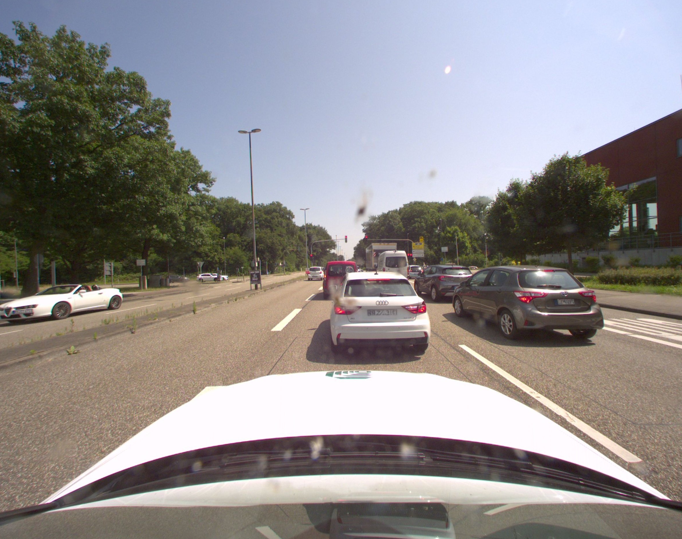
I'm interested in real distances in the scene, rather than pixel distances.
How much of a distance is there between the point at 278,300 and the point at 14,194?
15.7 metres

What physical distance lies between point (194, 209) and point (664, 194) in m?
45.4

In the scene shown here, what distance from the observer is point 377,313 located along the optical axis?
4.54m

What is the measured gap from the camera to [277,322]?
773 centimetres

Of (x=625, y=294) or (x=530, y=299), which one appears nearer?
(x=530, y=299)

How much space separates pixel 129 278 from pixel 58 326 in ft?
240

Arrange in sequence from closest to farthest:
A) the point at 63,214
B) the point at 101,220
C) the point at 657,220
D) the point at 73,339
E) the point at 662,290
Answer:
1. the point at 73,339
2. the point at 662,290
3. the point at 63,214
4. the point at 101,220
5. the point at 657,220

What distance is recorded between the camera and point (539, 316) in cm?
524

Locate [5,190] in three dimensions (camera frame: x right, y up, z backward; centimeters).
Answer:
(-1759, 406, -1480)

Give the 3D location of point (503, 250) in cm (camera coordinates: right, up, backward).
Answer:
(1478, 170, -2524)

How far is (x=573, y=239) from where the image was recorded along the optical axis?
1759 centimetres

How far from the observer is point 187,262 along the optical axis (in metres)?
72.0

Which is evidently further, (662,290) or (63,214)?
(63,214)

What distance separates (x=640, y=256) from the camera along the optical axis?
22.5 metres

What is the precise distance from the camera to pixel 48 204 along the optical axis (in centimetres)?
1572

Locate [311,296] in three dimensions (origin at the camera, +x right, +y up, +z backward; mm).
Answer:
(-1516, -1369, -14396)

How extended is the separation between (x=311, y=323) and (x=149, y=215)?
20.6 meters

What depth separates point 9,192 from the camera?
14536 millimetres

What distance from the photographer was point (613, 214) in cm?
1682

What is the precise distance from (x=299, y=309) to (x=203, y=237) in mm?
31712

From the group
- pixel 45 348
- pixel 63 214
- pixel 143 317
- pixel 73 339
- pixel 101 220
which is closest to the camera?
pixel 45 348

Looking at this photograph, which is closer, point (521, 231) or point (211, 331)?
point (211, 331)

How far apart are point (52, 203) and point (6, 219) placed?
230 cm
